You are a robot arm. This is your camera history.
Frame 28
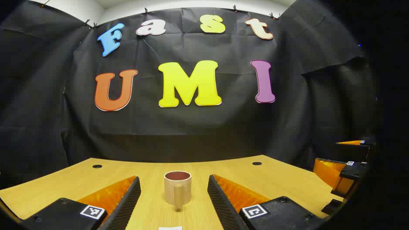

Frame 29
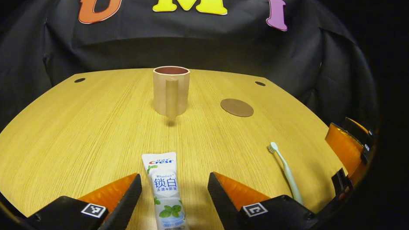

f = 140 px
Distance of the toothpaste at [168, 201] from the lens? 4.8 inches
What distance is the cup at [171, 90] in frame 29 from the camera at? 9.5 inches
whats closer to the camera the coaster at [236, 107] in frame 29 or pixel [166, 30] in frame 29 The coaster at [236, 107] in frame 29
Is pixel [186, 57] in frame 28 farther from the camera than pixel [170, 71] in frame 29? Yep
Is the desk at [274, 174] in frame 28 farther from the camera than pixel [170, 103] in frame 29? Yep
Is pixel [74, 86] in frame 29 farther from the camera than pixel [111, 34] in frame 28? Nope
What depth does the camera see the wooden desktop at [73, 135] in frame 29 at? 6.9 inches
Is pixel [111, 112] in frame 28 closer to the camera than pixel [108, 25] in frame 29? Nope
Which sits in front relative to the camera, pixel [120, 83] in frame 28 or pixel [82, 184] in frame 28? Pixel [82, 184] in frame 28
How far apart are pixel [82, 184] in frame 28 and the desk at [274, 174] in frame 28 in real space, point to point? 28.9 inches
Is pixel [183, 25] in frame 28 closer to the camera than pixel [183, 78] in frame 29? Nope
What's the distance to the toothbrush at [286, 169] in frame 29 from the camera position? 7.9 inches
